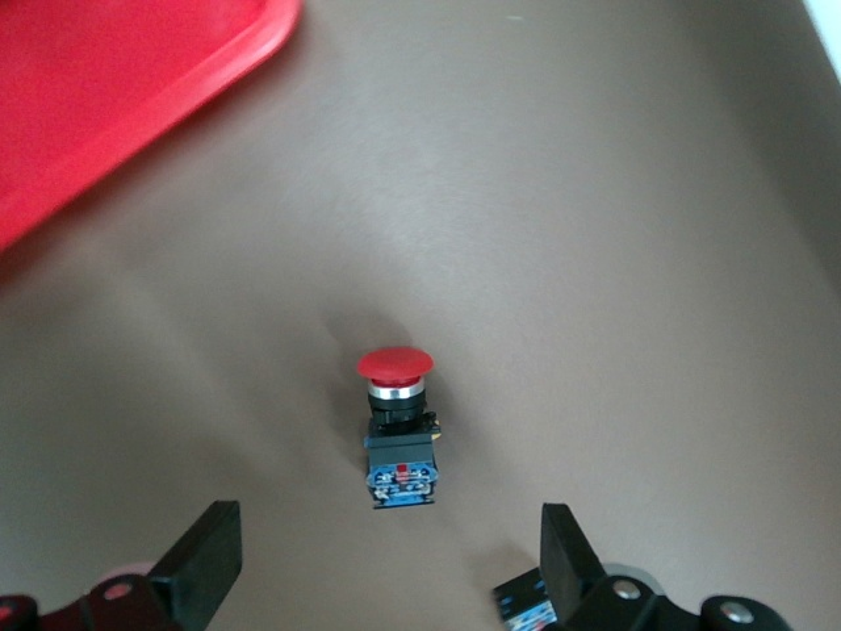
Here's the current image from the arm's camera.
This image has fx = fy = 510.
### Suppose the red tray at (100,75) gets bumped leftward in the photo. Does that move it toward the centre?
No.

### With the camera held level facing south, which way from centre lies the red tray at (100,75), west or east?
East.

